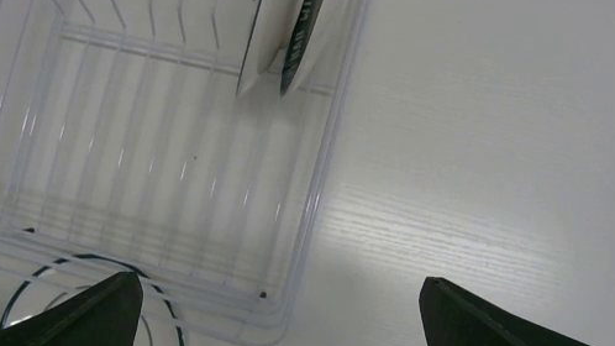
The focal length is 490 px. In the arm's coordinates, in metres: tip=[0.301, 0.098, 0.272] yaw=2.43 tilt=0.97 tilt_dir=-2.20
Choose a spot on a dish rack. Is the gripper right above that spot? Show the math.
Dish rack: pixel (88, 136)
Going straight down, the gripper lands at: (320, 275)
Offset right in the image ≈ -0.216 m
Offset up in the image ≈ 0.132 m
Image right, in the arm's axes = (cos(yaw), sin(yaw)) = (cos(2.43), sin(2.43)) = (-0.757, 0.653)
Image up, in the arm's axes = (-sin(yaw), cos(yaw)) = (-0.653, -0.757)
Move = offset right × image right + offset up × image up = -0.216 × (-0.757, 0.653) + 0.132 × (-0.653, -0.757) = (0.077, -0.241) m
Goal = tip + move = (0.301, 0.098) + (0.077, -0.241) = (0.378, -0.143) m
Length of the move = √(0.077² + (-0.241)²) = 0.253 m
Lined up (within 0.02 m)? 0.253 ≥ 0.02, so no
